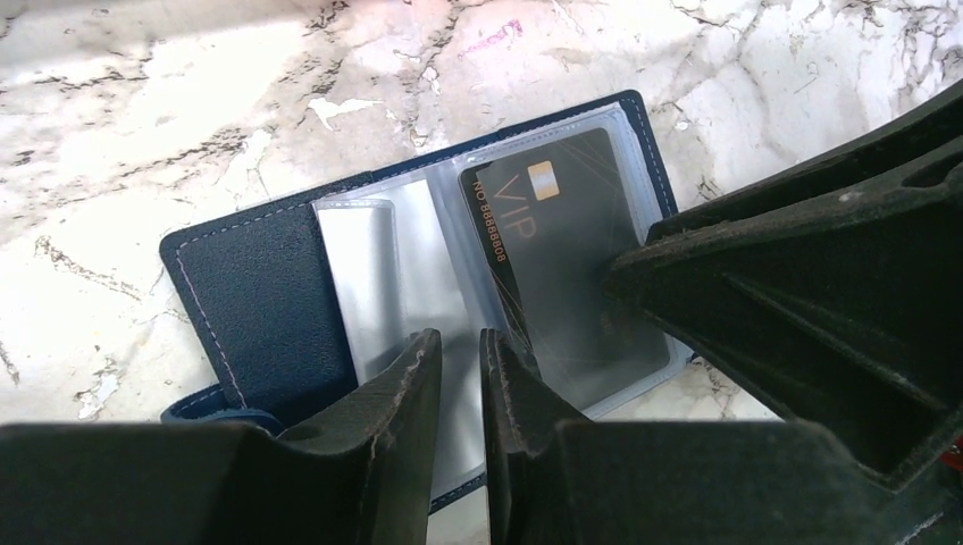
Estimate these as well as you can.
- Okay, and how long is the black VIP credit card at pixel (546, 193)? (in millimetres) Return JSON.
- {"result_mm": 80}
